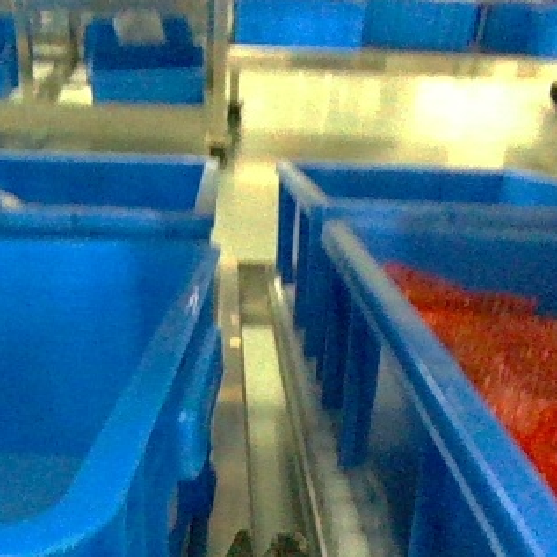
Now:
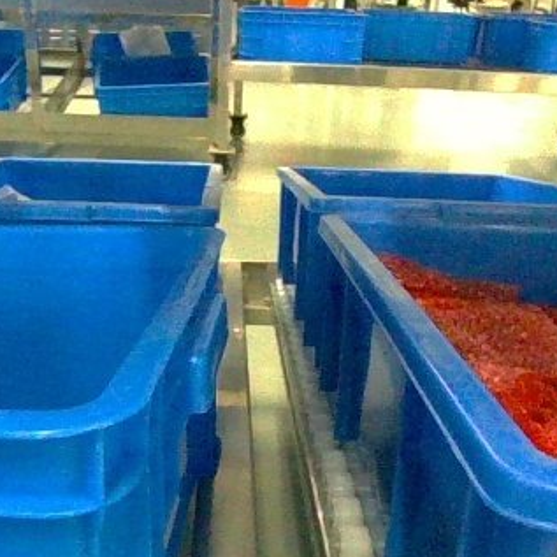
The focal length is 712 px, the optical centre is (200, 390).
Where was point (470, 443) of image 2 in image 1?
[514, 543]
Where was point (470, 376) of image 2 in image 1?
[503, 439]
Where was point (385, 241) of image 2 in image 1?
[391, 249]
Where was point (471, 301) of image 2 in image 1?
[485, 315]
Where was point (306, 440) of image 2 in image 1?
[307, 461]
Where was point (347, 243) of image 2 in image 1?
[351, 256]
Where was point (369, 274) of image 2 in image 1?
[377, 294]
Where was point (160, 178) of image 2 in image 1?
[153, 174]
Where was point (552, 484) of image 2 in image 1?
out of view
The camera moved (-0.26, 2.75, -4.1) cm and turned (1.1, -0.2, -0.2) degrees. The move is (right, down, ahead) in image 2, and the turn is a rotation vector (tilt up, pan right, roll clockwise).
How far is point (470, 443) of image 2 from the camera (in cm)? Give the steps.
Same point in image 1: (514, 543)
Lens distortion: small
Corrected for the turn = (514, 543) rotated by (-1.1, 0.2, 0.2) degrees = (518, 559)
Shift in y = 559 − 443 = 116 px
Pixels from centre = 559 − 390 = 169 px
Depth = (focal length × move down − pixels from centre × move ahead) ÷ shift = (712 × 2.75 − 169 × (-4.1)) ÷ 116 = (1958 − (-692.9)) ÷ 116 = 2650.9 ÷ 116 = 22.9 cm
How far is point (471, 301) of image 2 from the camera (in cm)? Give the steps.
Same point in image 1: (485, 315)
Lens distortion: small
Corrected for the turn = (485, 315) rotated by (-1.1, 0.2, 0.2) degrees = (488, 330)
Shift in y = 330 − 301 = 29 px
Pixels from centre = 330 − 390 = -60 px
Depth = (focal length × move down − pixels from centre × move ahead) ÷ shift = (712 × 2.75 − (-60) × (-4.1)) ÷ 29 = (1958 − 246) ÷ 29 = 1712 ÷ 29 = 59.0 cm
